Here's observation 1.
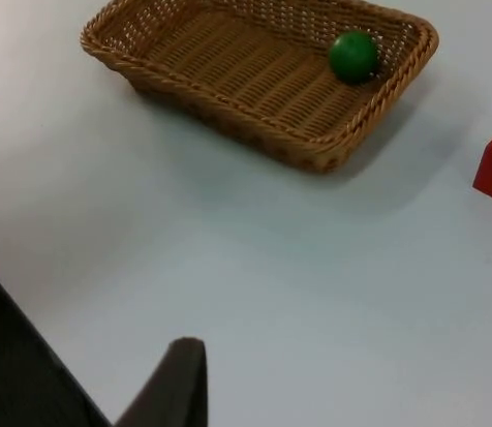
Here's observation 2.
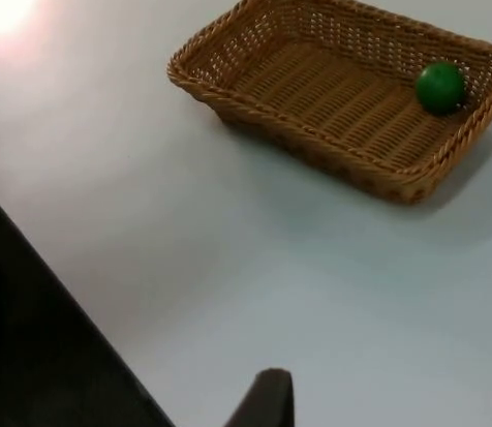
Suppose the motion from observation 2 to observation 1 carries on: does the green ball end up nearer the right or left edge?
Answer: Left
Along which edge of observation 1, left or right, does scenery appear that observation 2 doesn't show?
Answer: Right
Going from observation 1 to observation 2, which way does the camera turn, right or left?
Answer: Left
